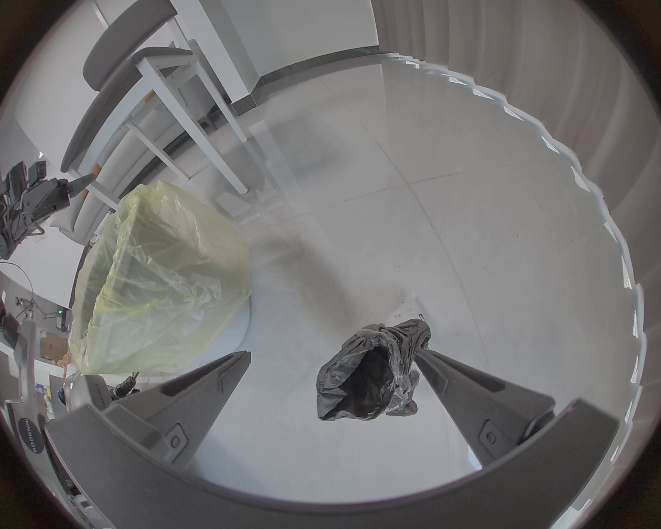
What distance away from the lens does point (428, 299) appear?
0.830ft

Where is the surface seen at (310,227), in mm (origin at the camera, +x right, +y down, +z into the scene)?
(-42, -77, 357)

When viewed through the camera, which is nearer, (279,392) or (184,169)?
(279,392)

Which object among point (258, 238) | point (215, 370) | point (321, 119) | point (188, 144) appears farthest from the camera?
point (188, 144)

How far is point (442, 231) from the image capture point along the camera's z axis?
28.7 cm

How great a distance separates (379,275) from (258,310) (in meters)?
0.23

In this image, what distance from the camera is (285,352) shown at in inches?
10.83

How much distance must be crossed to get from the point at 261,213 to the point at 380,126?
1.425ft

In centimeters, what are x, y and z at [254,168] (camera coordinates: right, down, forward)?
(-24.6, -31.3, 50.9)

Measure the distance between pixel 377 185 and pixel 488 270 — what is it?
0.27m

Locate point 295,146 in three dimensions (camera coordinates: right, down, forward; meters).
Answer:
(-0.111, -0.374, 0.499)

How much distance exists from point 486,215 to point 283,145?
1.987ft

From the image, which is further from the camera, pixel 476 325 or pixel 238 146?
pixel 238 146

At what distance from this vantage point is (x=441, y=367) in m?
0.07

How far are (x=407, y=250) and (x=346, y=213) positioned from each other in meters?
0.14

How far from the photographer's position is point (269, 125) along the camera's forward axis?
0.64m

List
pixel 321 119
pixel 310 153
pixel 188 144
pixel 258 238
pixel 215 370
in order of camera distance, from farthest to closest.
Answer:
pixel 188 144 > pixel 321 119 > pixel 310 153 > pixel 258 238 > pixel 215 370

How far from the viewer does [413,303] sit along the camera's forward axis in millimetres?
256

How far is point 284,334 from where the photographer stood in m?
0.29

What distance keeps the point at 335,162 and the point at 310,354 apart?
434mm

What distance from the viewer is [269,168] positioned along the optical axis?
48.2 centimetres

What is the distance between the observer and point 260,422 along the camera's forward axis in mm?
234

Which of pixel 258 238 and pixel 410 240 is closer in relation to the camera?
pixel 410 240
